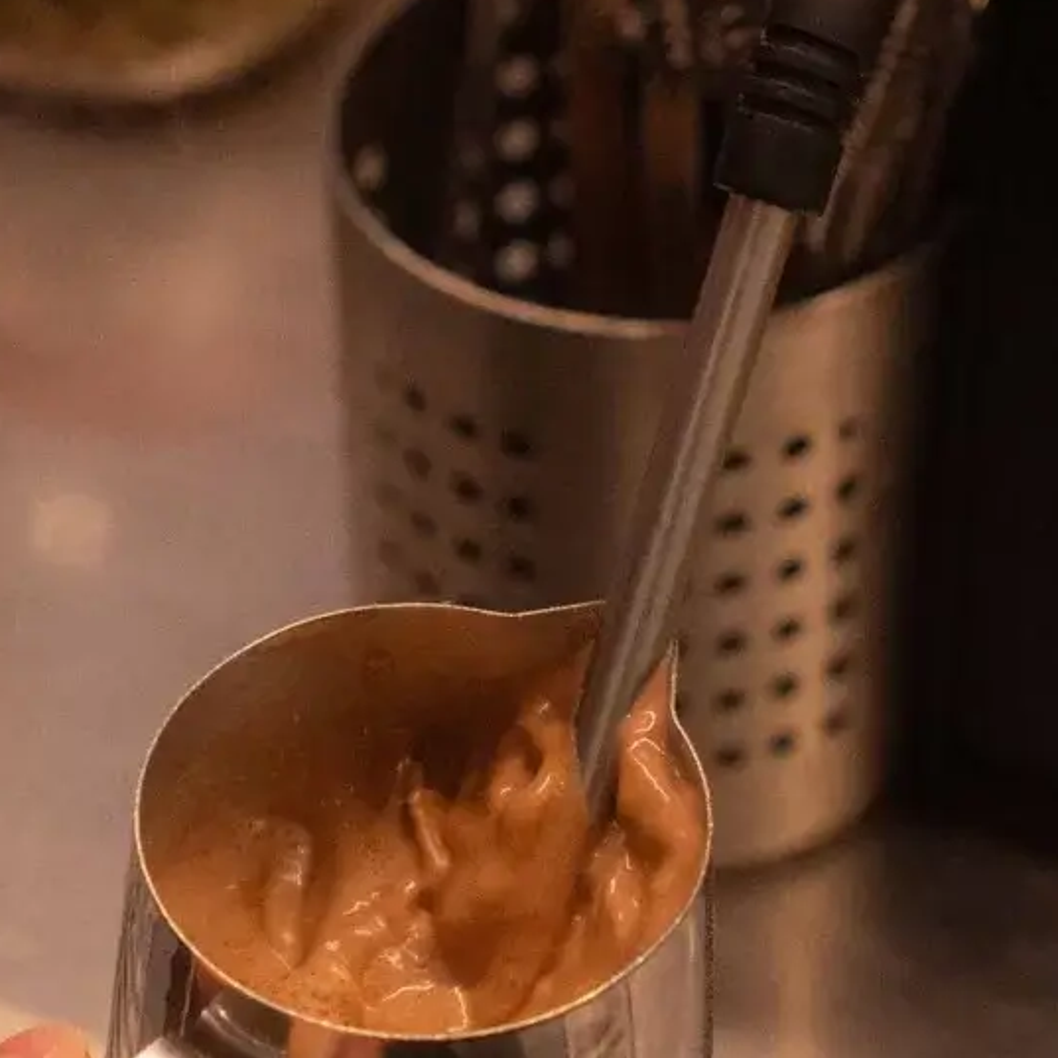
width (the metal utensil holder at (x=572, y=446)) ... 10.9 centimeters.
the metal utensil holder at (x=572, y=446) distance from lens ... 64.2 centimeters.
